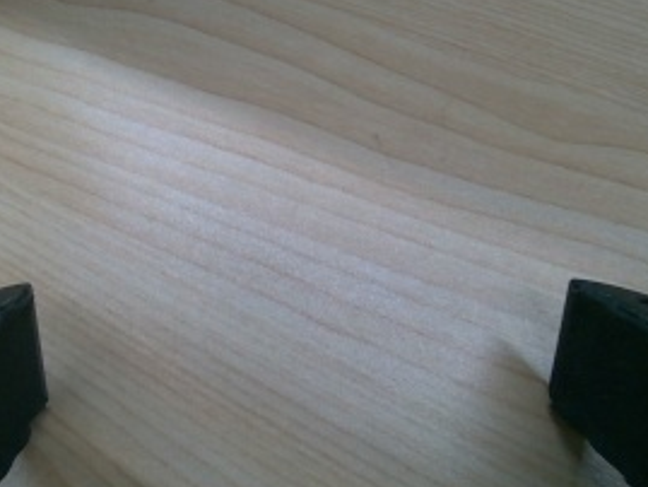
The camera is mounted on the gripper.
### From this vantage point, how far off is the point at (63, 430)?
That's 3.6 inches.

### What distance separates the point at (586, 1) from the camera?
Around 6.3 inches.

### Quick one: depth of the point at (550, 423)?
It's about 4.1 inches away.

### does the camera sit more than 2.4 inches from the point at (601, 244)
yes

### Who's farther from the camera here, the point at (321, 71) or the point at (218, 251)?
The point at (321, 71), I'd say.

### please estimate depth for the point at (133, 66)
About 5.2 inches.

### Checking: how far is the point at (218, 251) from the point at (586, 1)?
Around 5.1 inches.

